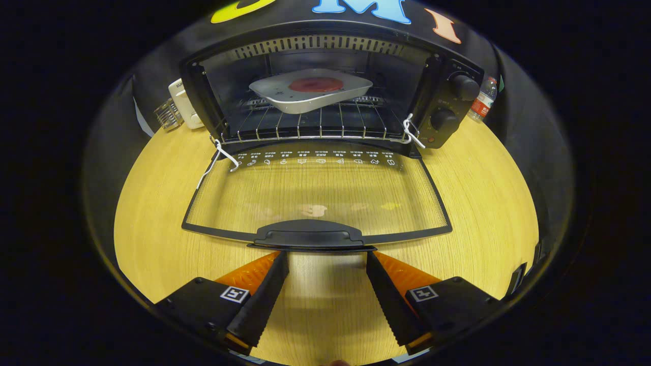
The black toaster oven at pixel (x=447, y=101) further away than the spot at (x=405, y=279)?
yes
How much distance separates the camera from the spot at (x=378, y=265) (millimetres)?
It's about 109 millimetres away.
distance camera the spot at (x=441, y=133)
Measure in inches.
Close to 6.9 inches.
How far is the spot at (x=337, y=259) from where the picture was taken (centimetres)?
It's about 14.4 centimetres away.
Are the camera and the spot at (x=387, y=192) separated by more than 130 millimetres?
yes
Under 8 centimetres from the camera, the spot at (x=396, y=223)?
no
